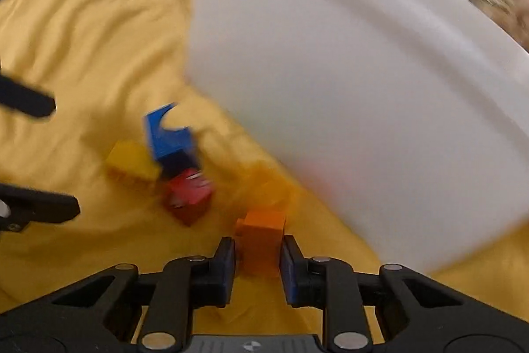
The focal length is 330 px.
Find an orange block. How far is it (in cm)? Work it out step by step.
Position in the image: (261, 243)
Edge pixels: (257, 276), (260, 208)
Apparent size = √((260 − 257)² + (276 − 208)²) = 68 px
Real size ≈ 3.0 cm
Distance = focal length × real size / apparent size = 330 × 3.0 / 68 = 14.6 cm
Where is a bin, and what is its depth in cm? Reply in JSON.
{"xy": [349, 93], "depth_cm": 15.9}
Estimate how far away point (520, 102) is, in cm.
9.6
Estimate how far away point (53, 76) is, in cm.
20.7
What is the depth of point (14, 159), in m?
0.16
